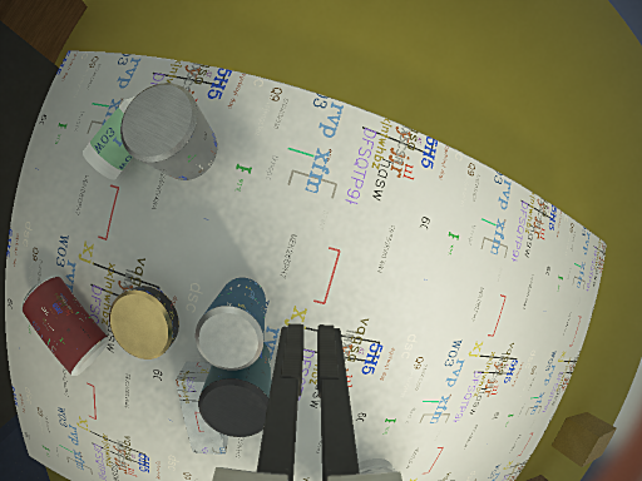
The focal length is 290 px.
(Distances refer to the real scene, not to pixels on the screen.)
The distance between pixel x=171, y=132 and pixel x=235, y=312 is 15.4 centimeters.
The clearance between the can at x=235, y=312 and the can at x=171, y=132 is 12.5 centimeters.
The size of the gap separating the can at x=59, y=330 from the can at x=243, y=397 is 14.2 centimeters.
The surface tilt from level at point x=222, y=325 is 0 deg.
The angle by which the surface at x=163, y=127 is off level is 0 deg.
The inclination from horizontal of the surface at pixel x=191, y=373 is 90 deg.
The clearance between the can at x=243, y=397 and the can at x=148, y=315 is 5.3 centimeters.
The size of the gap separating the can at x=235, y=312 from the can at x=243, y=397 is 1.5 centimeters.
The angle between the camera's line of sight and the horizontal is 80 deg.
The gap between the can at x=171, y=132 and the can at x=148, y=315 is 13.2 centimeters.
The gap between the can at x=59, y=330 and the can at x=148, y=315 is 1.4 centimeters.
